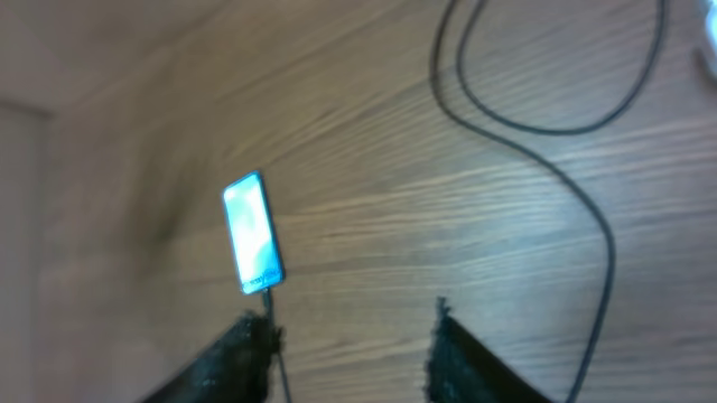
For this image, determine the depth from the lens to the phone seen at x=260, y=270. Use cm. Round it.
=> Roughly 49 cm.
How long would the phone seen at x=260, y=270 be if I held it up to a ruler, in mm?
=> Roughly 158 mm.
